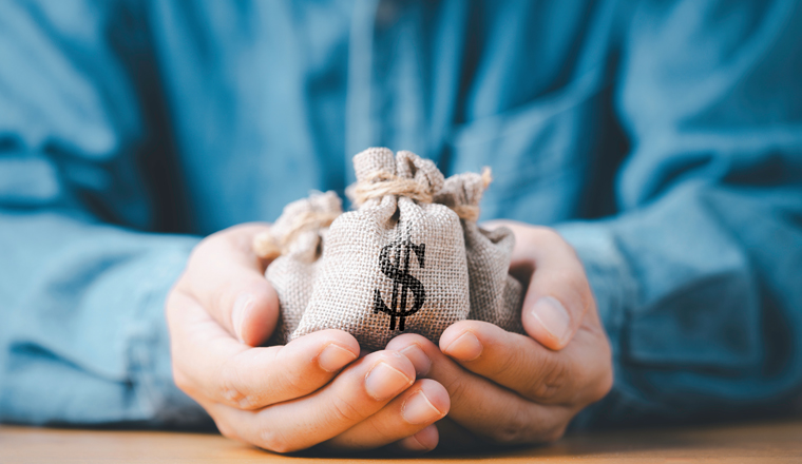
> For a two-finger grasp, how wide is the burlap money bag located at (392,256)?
0.078 metres, roughly.
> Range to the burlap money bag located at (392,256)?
I'd say 0.226 metres.
